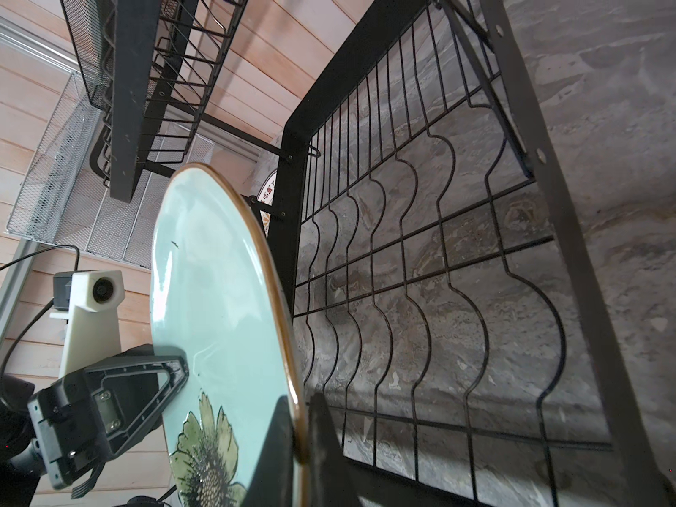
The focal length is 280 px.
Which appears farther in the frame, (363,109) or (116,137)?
(363,109)

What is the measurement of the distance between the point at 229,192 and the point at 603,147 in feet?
0.677

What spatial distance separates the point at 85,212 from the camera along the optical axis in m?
0.539

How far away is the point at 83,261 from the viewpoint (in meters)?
0.584

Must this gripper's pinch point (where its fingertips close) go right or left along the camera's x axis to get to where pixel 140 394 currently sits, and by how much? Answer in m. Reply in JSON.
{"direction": "left", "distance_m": 0.135}

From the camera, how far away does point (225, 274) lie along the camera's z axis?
0.141m

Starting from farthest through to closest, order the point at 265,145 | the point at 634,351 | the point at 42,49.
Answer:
the point at 42,49, the point at 265,145, the point at 634,351

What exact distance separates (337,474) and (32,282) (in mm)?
808

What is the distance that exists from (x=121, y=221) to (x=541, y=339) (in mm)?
730

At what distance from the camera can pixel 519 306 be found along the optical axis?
0.193 metres

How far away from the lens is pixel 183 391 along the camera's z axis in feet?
0.644

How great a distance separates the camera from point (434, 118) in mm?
286

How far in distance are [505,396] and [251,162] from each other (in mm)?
826

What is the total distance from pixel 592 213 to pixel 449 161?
11.0 centimetres

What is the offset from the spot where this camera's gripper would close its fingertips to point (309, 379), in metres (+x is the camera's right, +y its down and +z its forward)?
(-0.022, 0.092, 0.245)

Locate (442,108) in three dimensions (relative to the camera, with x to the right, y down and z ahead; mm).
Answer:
(96, -130, 284)

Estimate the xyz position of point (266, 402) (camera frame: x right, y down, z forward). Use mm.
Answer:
(-32, 60, 120)

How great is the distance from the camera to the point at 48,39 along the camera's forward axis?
536mm

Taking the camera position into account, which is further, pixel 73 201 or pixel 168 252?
pixel 73 201

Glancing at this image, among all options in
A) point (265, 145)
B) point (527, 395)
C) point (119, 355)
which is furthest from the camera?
point (265, 145)

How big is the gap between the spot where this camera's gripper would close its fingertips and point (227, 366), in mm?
75

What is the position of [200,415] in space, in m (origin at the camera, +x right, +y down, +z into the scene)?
(-0.091, 0.100, 0.177)

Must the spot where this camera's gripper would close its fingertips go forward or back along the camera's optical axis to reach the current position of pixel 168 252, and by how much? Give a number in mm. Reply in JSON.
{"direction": "forward", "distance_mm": 81}

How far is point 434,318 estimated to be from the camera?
235 millimetres

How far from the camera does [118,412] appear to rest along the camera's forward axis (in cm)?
19.1

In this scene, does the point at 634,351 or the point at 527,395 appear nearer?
the point at 634,351

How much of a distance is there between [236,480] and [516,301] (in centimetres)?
18.7
